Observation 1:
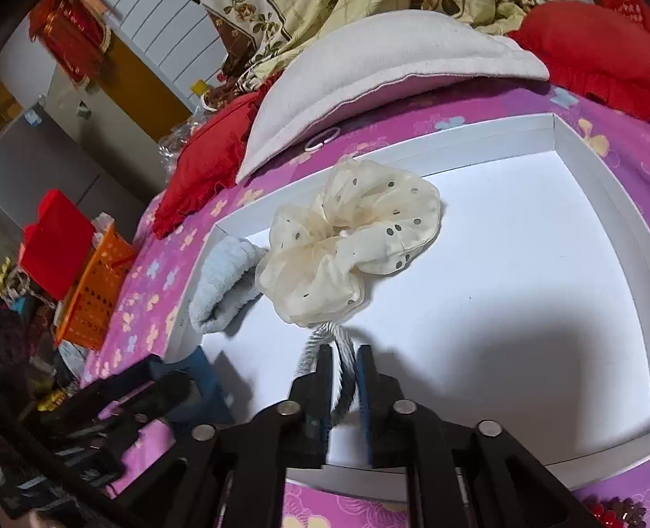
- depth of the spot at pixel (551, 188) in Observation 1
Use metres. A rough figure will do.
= 0.13
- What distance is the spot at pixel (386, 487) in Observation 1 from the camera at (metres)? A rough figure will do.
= 0.08
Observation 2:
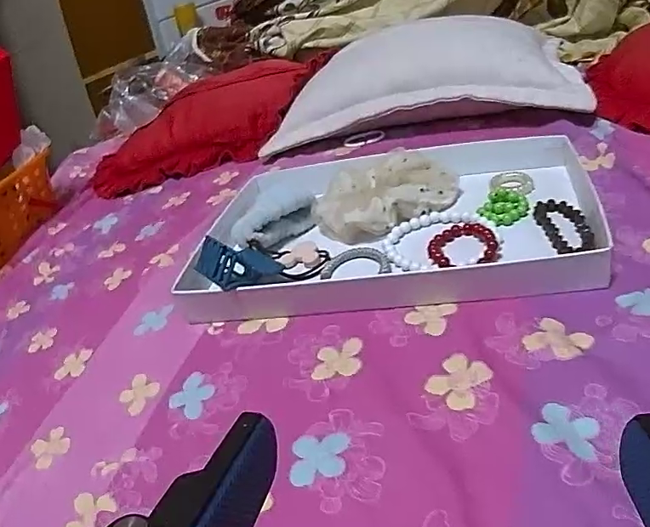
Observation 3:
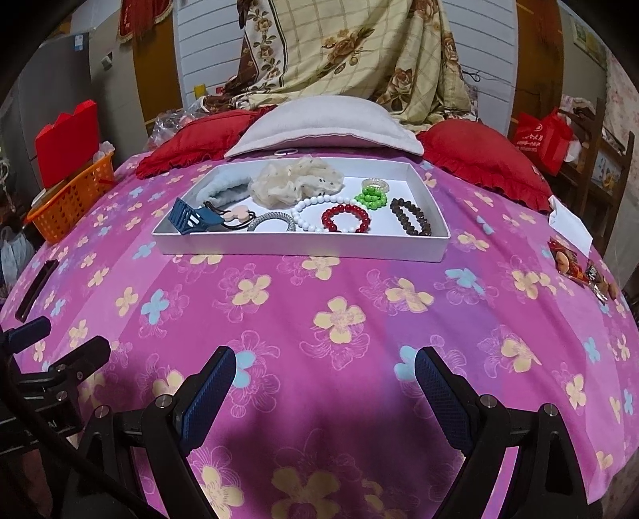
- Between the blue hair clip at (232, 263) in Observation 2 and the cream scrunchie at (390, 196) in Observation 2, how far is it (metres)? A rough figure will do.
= 0.15
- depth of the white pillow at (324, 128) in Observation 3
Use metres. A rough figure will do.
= 0.43
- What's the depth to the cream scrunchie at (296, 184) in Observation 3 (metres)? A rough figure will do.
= 0.30
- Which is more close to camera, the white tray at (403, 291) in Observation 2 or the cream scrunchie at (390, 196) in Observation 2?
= white tray
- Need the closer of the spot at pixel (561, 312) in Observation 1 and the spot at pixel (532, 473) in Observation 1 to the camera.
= spot at pixel (532, 473) in Observation 1
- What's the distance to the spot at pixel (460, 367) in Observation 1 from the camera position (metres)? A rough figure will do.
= 0.11
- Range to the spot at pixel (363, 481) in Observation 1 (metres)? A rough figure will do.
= 0.09
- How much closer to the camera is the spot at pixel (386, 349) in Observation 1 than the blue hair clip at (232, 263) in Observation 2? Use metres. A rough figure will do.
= 0.25
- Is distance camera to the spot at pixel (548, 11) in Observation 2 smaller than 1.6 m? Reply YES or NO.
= YES.
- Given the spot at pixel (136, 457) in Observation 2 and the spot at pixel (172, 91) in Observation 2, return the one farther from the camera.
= spot at pixel (172, 91) in Observation 2
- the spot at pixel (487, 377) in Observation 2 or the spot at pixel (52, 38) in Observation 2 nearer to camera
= spot at pixel (487, 377) in Observation 2
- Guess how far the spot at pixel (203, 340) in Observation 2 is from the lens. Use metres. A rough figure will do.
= 0.40
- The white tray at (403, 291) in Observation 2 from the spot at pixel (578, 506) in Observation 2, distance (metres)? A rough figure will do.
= 0.19
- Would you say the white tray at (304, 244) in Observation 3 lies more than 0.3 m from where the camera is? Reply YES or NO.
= NO.
